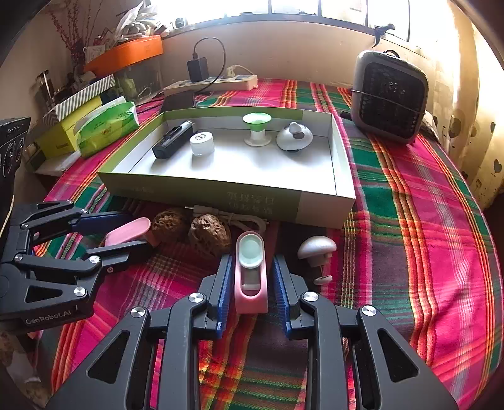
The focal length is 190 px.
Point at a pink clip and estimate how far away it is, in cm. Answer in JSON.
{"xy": [251, 284], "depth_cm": 10.5}
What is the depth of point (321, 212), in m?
0.129
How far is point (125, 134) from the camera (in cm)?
28.9
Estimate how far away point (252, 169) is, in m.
0.191
